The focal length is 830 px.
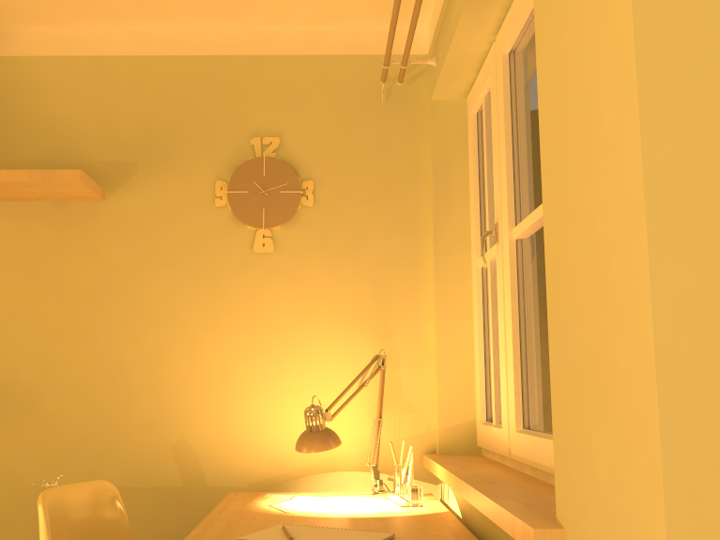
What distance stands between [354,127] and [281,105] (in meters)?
0.29

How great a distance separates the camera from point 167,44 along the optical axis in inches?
122

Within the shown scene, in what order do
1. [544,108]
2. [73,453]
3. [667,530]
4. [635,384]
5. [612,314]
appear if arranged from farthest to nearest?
[73,453] > [544,108] > [612,314] > [635,384] > [667,530]

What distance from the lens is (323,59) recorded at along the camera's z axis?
3.11 m

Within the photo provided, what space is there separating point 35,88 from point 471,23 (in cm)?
167

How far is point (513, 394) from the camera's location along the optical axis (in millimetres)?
2283

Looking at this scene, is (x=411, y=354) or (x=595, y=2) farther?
(x=411, y=354)

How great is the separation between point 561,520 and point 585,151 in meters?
0.59

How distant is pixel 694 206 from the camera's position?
3.30 ft

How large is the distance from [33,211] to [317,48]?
1217 millimetres

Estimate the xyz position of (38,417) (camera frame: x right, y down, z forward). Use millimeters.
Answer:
(-1129, 518, 2885)

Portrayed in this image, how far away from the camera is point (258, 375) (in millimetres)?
2935

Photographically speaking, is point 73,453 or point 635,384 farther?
point 73,453

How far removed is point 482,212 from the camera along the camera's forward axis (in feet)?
9.42

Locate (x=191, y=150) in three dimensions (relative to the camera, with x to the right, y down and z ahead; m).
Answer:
(-0.62, -0.44, 3.04)

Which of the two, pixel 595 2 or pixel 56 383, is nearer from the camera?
pixel 595 2

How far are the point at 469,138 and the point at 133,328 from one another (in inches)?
54.0

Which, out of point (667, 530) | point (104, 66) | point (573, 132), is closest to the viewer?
point (667, 530)

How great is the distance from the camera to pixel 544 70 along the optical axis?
1.45m

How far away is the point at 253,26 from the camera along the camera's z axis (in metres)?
3.09

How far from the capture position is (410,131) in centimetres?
308

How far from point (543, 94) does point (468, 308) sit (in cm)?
154

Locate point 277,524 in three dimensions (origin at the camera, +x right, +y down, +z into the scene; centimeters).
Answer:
(-21, 64, 212)
